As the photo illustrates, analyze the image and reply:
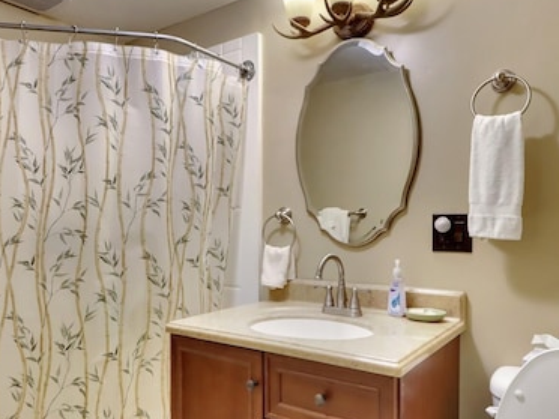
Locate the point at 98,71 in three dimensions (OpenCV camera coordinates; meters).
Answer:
(-0.64, -0.49, 1.65)

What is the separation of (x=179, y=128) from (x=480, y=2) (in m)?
1.16

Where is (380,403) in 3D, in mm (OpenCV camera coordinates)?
(247, 471, 1050)

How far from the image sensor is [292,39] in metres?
1.93

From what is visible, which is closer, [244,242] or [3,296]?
[3,296]

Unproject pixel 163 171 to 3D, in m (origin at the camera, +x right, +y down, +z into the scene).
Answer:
(-0.43, -0.14, 1.70)

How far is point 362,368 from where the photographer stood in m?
1.05

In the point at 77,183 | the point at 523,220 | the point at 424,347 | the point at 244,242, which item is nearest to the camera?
the point at 424,347

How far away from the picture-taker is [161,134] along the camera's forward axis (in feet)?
5.61

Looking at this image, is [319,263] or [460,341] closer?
[460,341]

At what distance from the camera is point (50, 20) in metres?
2.38

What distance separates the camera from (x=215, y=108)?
189 centimetres

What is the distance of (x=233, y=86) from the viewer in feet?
6.49

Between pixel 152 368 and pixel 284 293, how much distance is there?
0.60 metres

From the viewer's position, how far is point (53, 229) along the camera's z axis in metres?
1.59

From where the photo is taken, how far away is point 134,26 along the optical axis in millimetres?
2450

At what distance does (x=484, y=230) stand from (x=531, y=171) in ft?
0.81

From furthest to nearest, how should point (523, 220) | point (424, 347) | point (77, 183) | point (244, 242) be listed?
point (244, 242), point (77, 183), point (523, 220), point (424, 347)

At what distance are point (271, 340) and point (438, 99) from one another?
3.29ft

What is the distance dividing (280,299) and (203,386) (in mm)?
589

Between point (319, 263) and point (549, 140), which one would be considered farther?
point (319, 263)

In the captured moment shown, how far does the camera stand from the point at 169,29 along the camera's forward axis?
7.98 ft

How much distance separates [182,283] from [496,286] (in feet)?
3.67
